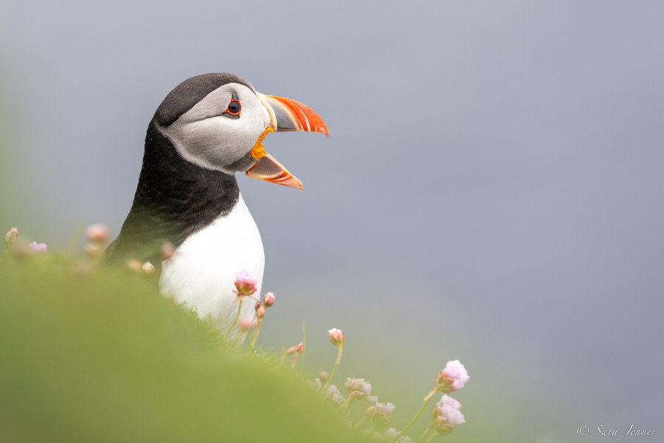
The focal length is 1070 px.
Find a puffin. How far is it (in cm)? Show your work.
Location: (208, 190)
Edges: (179, 303), (237, 75)
Span in the image = √((237 − 179)² + (303 − 75)²) = 235 px
Actual span ≈ 10.8 cm
Distance from the camera = focal length × actual span ÷ span in the image = 1070 × 10.8 ÷ 235 = 49.2 cm
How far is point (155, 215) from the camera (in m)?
0.49
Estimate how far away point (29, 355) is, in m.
0.23
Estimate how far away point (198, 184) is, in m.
0.49
